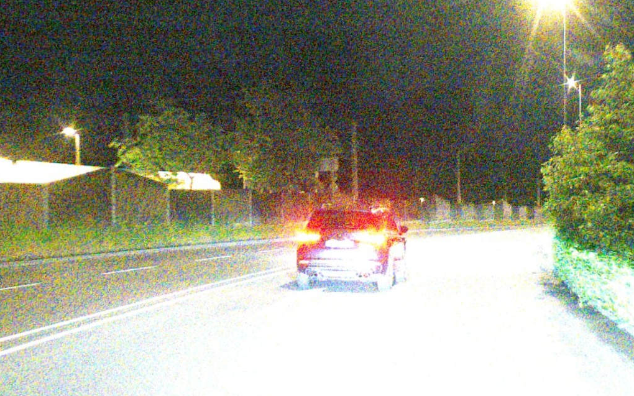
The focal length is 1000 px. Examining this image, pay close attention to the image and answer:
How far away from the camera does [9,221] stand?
3140 cm

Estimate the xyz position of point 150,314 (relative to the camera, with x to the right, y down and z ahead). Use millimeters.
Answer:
(-2354, 1576, 14598)

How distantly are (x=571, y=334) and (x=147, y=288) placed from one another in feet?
28.9

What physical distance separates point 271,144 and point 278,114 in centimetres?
184

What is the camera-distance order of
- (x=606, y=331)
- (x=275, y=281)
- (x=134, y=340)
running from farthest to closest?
(x=275, y=281), (x=606, y=331), (x=134, y=340)

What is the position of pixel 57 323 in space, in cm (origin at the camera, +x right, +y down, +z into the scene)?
(-332, 155, 1337)

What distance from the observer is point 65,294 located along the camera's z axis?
17786 mm

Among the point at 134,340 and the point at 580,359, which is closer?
the point at 580,359

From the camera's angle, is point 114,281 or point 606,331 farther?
point 114,281

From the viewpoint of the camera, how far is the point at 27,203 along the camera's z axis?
32404 millimetres

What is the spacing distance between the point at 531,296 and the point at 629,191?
176 inches

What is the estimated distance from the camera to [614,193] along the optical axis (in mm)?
15497

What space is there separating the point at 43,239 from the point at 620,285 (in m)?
20.2

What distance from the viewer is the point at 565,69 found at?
4310 centimetres

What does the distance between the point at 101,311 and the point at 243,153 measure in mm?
35648

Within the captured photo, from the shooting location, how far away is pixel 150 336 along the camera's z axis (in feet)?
39.8

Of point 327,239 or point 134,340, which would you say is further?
point 327,239

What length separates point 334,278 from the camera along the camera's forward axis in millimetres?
18147

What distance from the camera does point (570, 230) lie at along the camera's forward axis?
1971 cm

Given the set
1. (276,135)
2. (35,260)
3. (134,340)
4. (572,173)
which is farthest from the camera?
(276,135)

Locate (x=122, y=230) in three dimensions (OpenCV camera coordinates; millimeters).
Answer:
(-6500, 1068, 34678)

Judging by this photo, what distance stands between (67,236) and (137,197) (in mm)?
8534

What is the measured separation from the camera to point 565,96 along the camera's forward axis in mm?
43111
